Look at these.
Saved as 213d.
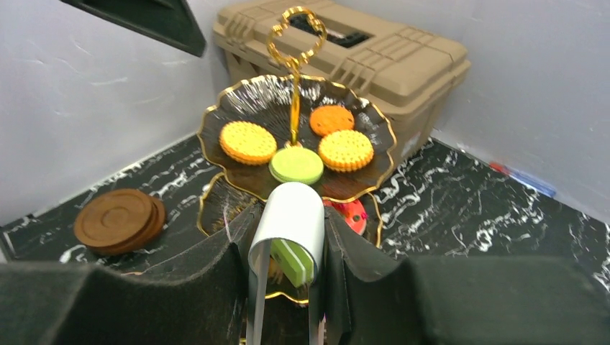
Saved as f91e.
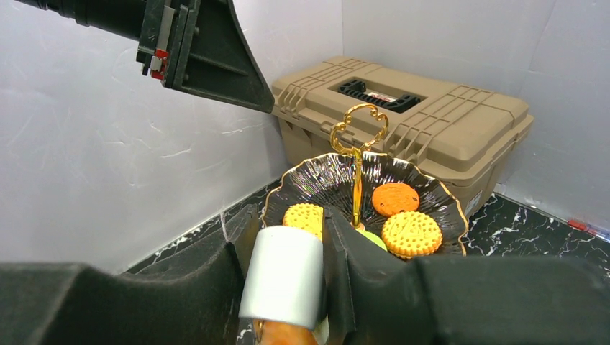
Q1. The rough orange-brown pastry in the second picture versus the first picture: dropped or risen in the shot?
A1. dropped

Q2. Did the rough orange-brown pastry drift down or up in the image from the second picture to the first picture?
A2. up

